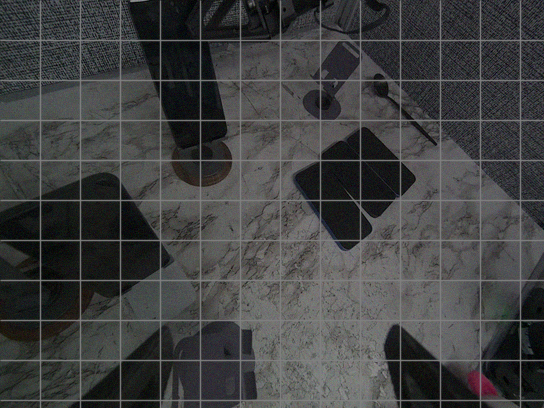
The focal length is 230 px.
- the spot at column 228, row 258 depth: 324 mm
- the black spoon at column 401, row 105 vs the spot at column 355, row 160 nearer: the spot at column 355, row 160
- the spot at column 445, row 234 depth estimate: 407 mm
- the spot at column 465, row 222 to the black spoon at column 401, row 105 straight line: 285 mm
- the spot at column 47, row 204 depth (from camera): 147 mm
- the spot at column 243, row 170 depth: 391 mm
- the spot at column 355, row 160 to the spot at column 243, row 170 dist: 212 mm
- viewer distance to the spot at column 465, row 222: 428 mm
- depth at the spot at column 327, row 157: 423 mm
